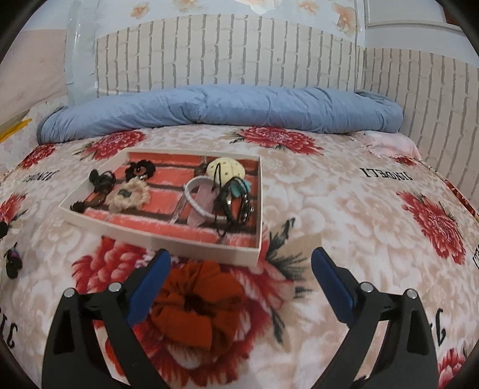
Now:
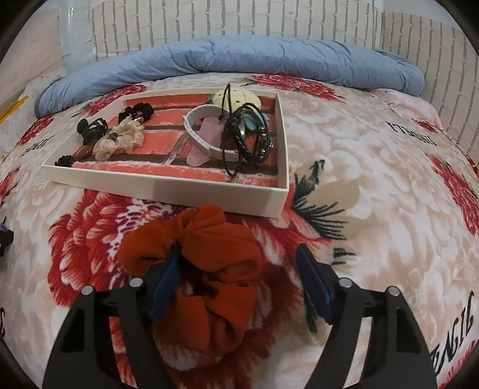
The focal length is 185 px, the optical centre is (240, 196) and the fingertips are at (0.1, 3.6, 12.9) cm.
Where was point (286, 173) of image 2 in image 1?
[260, 236]
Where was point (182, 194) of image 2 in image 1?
[186, 250]
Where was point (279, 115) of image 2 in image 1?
[259, 180]
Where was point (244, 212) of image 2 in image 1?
[231, 263]
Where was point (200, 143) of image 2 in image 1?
[197, 210]
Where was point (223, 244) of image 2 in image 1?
[217, 285]
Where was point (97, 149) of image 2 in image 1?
[109, 201]
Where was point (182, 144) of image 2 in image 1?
[182, 205]
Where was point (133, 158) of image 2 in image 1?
[142, 214]
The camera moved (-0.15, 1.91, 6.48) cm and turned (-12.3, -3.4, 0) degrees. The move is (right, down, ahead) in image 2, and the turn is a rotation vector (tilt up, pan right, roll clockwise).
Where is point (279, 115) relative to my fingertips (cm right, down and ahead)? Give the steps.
In image 1: (259, 180)
Lens distortion: too large to triangulate
Depth ≈ 22.5 cm
Right of the camera ≈ 5.2 cm
Down from the camera ≈ -10.8 cm
Offset = (right, down, depth) - fingertips = (5.2, -10.8, 22.5) - (0.1, 3.6, 12.9) = (5.1, -14.4, 9.6) cm
Between the fingers? no
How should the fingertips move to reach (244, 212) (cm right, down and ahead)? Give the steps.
In image 1: (231, 263)
Lens distortion: small
Corrected for the turn = (231, 263) rotated by (12.3, 3.4, 0) degrees = (242, 221)
Disparity in y = 221 - 212 = 9 px, too small to triangulate
Depth ≈ 14.5 cm
Right of the camera = (x - centre x) * depth / focal length = (244 - 240) * 14.5 / 185 = 0.3 cm
Down from the camera = (y - centre y) * depth / focal length = (212 - 196) * 14.5 / 185 = 1.3 cm
Offset = (right, down, depth) - fingertips = (0.3, 1.3, 14.5) - (0.1, 3.6, 12.9) = (0.2, -2.3, 1.6) cm
Between the fingers? no
